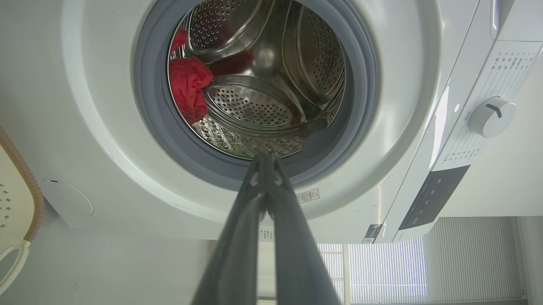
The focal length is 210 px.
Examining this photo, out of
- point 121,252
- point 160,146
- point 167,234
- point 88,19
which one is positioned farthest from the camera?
point 121,252

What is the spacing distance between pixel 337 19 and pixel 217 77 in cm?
49.7

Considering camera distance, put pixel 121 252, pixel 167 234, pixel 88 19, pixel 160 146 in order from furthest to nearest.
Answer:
pixel 121 252 → pixel 167 234 → pixel 160 146 → pixel 88 19

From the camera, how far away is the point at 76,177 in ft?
1.248

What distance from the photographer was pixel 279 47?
24.00 inches

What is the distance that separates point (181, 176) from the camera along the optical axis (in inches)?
15.39

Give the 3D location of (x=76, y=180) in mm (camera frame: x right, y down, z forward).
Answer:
(-364, 62, 384)

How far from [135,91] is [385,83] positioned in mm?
359

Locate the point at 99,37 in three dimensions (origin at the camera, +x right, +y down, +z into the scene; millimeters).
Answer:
(-226, -145, 268)

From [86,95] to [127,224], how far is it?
287 mm

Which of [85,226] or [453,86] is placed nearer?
[453,86]

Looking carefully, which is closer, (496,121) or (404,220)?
(496,121)

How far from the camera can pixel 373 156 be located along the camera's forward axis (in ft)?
1.129

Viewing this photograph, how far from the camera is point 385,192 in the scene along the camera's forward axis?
1.205ft

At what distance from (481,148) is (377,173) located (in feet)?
0.573

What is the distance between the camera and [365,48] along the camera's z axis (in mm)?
261

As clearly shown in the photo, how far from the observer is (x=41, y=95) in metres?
0.293

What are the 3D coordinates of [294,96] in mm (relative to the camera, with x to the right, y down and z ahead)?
(83, -171, 703)

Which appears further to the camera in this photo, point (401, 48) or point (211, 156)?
point (211, 156)

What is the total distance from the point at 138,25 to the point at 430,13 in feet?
1.145

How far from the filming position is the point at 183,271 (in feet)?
3.749

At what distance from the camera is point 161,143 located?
0.350 meters

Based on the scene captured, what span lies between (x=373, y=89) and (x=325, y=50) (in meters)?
0.376
